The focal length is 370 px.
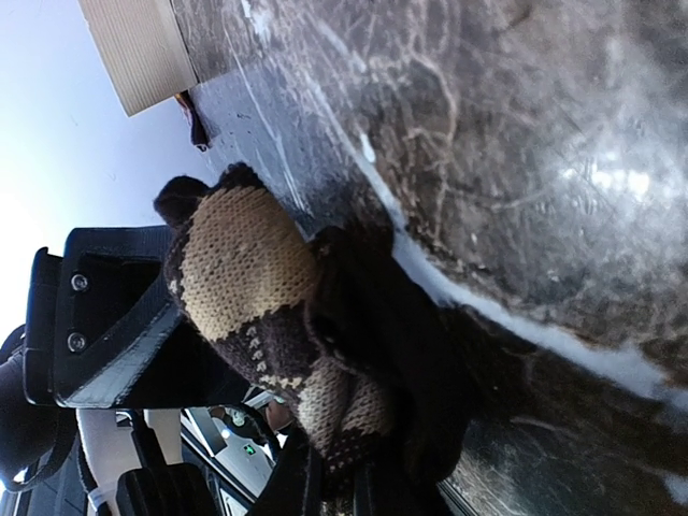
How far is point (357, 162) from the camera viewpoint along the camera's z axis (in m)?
0.069

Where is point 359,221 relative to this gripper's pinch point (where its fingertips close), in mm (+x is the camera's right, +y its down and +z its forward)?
(5, -38, 4)

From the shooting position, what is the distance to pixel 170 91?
209 millimetres

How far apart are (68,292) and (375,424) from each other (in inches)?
4.43

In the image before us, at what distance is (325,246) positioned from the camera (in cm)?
8.1

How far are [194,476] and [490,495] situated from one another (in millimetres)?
110

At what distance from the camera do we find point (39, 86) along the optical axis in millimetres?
524

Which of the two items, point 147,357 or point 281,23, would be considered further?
point 147,357

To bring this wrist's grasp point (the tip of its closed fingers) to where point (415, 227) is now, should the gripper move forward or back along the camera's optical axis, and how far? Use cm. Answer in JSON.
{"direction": "back", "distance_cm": 2.0}

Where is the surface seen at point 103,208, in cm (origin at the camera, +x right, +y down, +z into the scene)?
(-48.5, -10.8, 67.0)

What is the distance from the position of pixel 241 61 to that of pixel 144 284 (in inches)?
3.39

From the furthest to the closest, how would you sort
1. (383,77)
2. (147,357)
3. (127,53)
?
(127,53) → (147,357) → (383,77)

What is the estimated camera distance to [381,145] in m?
0.057

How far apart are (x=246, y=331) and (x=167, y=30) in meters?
0.205

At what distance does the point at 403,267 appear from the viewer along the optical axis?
73 millimetres

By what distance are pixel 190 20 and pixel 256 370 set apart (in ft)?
0.537

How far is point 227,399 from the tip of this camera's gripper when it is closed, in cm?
7.8

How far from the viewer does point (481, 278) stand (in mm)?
50

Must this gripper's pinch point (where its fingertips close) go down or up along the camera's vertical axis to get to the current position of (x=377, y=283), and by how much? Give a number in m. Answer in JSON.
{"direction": "up", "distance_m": 0.025}

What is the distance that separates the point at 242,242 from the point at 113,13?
19.6 cm

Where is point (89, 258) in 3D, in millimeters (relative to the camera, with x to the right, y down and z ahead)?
(-88, 0, 113)

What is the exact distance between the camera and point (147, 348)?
0.094 m

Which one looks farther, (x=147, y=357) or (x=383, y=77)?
(x=147, y=357)

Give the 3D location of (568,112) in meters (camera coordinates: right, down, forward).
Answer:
(0.019, -0.012, 0.024)

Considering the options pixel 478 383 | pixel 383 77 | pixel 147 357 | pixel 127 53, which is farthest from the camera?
pixel 127 53

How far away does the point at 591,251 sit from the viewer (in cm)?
2.9

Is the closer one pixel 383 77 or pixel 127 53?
pixel 383 77
